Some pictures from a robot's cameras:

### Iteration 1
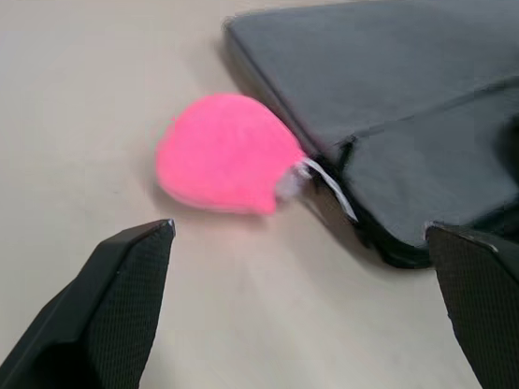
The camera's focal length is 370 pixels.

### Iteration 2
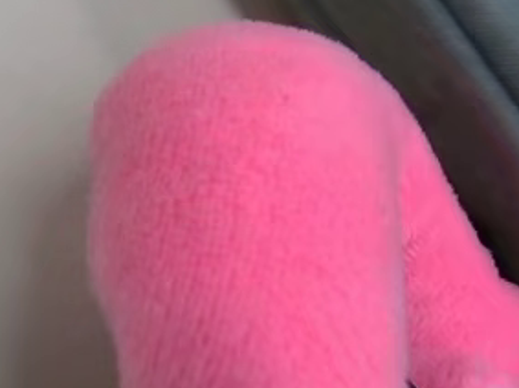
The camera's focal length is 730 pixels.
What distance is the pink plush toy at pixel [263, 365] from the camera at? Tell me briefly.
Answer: It's 6 centimetres away.
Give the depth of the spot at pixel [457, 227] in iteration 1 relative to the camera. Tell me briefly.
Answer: About 9 centimetres.
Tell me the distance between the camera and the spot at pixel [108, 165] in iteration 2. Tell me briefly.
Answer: About 7 centimetres.
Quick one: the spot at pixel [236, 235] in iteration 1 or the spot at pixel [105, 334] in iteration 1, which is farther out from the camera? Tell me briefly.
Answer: The spot at pixel [236, 235] in iteration 1.
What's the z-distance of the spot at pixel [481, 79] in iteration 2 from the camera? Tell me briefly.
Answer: I'd say 10 centimetres.
